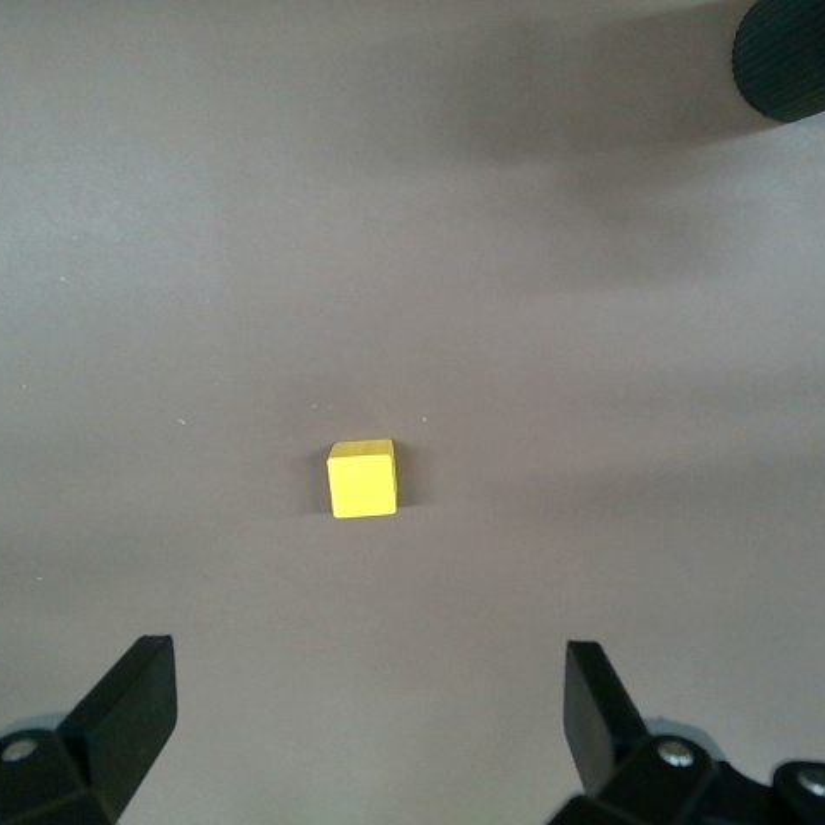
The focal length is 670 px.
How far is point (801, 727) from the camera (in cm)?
62.3
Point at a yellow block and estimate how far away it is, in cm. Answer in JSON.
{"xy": [360, 464], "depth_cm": 50.6}
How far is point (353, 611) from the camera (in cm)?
59.0
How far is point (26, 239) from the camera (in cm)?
52.0
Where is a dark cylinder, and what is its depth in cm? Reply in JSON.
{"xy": [806, 55], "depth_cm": 40.7}
